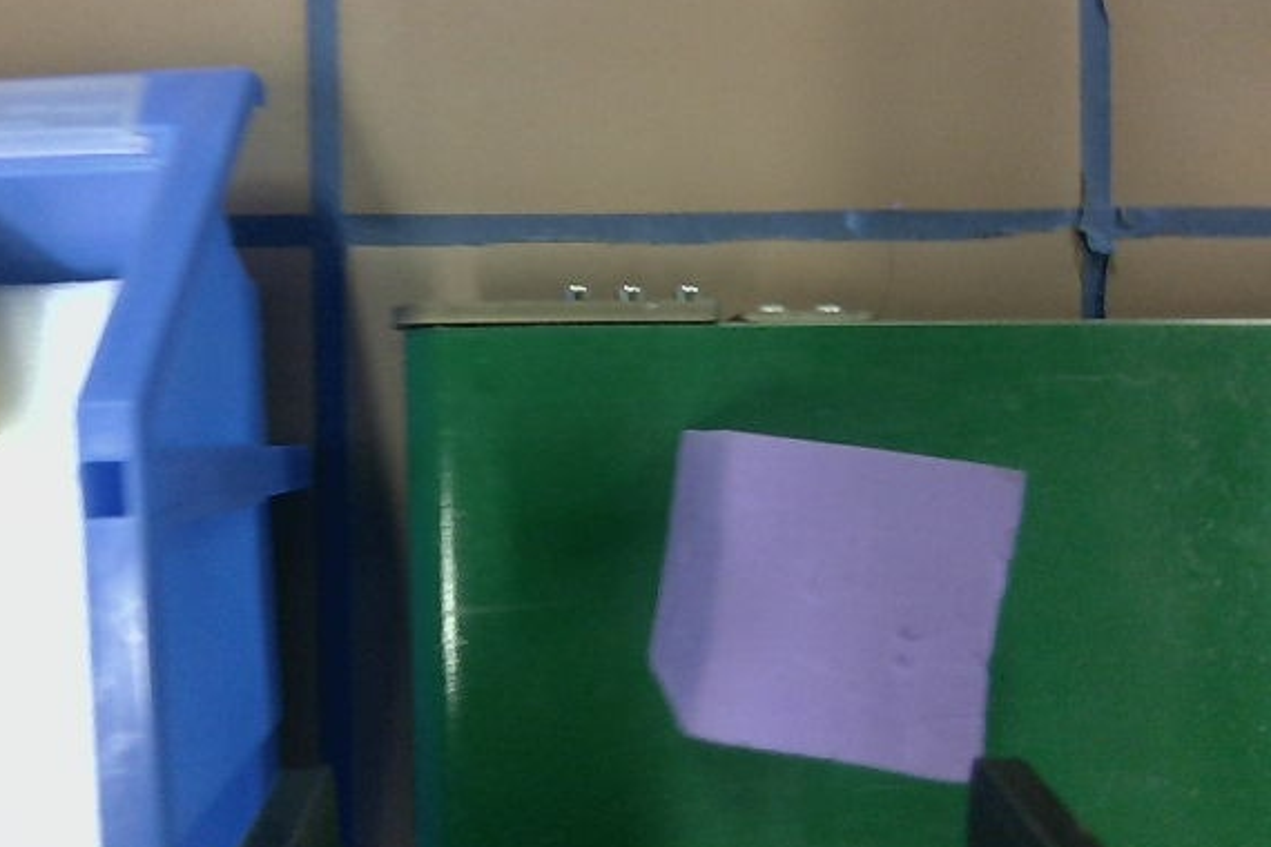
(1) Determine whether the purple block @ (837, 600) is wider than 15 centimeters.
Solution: No
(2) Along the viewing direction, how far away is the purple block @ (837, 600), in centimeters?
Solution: About 25.0 centimeters from the camera.
